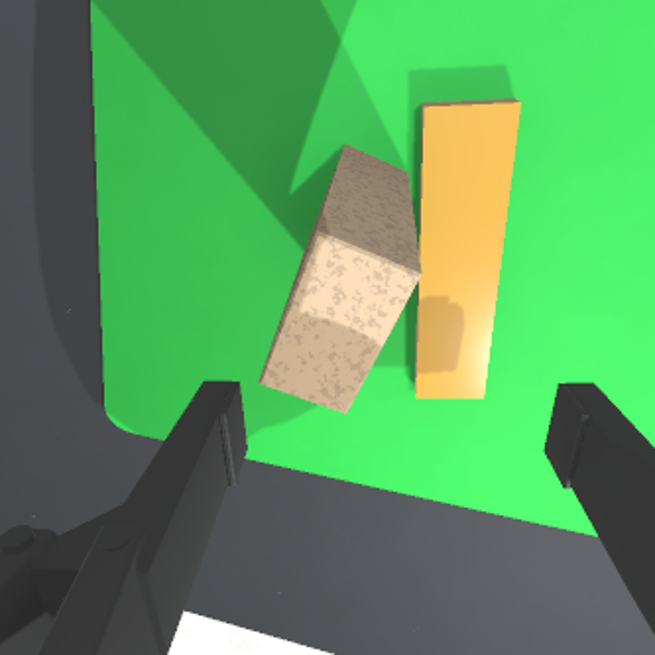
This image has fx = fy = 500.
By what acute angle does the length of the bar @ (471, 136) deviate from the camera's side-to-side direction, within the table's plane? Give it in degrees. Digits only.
86
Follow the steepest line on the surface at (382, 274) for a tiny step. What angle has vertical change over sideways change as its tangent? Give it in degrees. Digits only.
1
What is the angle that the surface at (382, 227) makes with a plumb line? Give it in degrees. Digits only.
0
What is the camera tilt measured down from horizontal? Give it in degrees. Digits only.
59
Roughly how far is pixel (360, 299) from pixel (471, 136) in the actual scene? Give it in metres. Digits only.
0.095
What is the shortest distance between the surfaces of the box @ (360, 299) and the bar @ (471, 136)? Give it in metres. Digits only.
0.005
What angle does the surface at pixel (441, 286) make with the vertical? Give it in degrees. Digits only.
90
